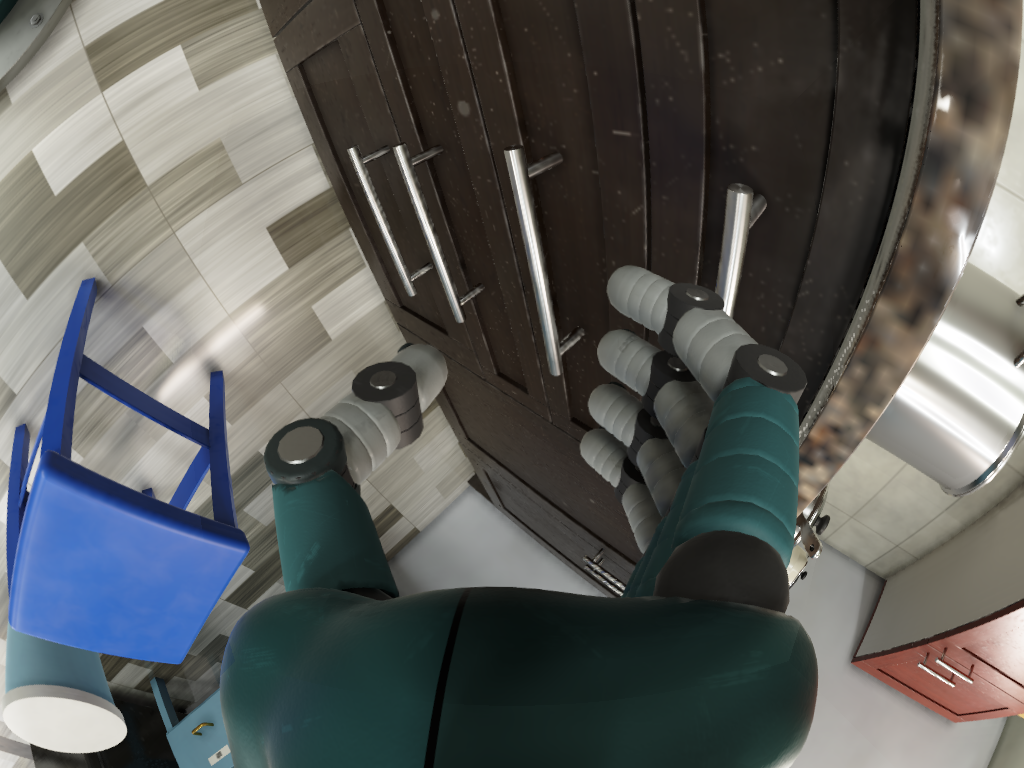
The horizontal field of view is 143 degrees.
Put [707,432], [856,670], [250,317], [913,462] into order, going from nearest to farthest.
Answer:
[707,432] → [913,462] → [250,317] → [856,670]

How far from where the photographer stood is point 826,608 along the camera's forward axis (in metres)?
0.908

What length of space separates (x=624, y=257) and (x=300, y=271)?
2.280 feet

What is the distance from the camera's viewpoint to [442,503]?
1445 millimetres

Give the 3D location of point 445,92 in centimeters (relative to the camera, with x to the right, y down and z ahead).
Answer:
(-5.5, -24.0, 27.5)

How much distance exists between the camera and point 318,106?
0.429 metres

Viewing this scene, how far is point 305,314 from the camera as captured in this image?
2.549ft

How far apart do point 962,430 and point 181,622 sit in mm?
864

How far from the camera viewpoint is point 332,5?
9.99 inches

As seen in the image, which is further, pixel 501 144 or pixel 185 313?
pixel 185 313

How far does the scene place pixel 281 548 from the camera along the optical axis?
0.250 ft

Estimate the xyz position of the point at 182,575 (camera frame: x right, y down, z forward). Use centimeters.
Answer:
(-37.1, 21.6, 32.0)

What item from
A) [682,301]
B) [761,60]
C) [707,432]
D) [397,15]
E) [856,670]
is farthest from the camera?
[856,670]

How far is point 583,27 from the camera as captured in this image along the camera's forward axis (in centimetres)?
16.0

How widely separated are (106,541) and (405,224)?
50.0 centimetres

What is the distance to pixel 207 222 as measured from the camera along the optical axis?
0.543 m

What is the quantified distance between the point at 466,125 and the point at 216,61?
0.579 m

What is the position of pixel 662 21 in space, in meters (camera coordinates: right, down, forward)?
(0.072, -0.173, 0.132)

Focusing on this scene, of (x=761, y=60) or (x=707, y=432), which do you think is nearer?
(x=707, y=432)

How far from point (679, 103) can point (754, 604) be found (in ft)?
0.709

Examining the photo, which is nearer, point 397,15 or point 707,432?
point 707,432

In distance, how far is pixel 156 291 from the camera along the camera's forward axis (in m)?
0.520

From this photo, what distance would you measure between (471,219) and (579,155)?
0.538 feet
